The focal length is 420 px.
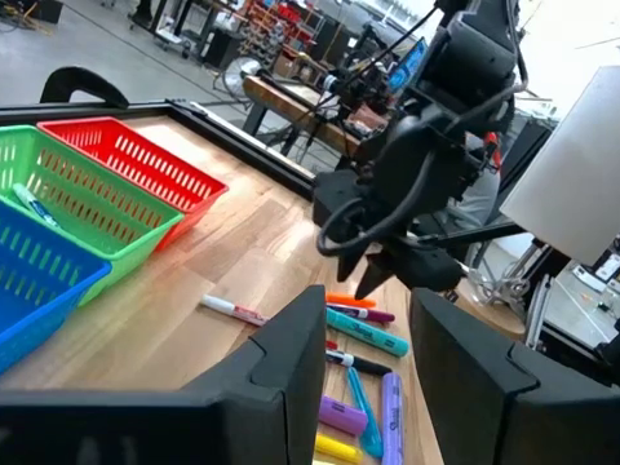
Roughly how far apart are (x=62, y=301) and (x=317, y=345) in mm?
206

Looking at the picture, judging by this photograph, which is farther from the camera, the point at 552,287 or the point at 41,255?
the point at 552,287

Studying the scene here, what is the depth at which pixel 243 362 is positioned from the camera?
6.6 cm

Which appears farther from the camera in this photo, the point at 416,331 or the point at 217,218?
the point at 217,218

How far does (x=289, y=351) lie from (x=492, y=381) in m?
0.032

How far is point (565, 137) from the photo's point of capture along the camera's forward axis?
56.9 centimetres

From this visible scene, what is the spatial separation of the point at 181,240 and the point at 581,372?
2.587ft

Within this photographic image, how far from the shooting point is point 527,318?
0.693m

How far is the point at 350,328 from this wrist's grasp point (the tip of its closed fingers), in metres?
0.347

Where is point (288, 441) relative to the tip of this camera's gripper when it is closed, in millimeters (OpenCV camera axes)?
(-20, 10, -48)

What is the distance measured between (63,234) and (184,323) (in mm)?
117

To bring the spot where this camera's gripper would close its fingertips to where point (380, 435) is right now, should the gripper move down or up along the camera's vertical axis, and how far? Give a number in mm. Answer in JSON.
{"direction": "down", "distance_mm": 144}

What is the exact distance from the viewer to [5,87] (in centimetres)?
255.8

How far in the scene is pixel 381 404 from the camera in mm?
373

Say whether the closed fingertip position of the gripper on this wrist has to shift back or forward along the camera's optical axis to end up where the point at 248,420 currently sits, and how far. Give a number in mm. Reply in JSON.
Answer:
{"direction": "back", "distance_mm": 69}

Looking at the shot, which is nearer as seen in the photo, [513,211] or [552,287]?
[513,211]

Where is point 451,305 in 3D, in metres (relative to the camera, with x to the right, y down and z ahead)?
(0.032, 0.016, 0.092)

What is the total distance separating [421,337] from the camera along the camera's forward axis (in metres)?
0.094

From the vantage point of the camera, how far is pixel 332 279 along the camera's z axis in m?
0.545

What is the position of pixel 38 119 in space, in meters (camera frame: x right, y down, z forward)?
(-0.305, -0.127, 0.489)

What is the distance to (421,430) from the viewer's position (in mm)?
374

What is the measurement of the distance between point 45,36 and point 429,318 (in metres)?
4.599

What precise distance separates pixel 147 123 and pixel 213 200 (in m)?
0.329

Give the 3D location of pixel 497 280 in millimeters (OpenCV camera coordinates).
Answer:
(318, 82, 686)

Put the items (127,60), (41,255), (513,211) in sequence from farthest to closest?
(127,60) > (513,211) > (41,255)

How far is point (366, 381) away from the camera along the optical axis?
15.54 inches

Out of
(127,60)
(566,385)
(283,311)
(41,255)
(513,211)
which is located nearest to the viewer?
(566,385)
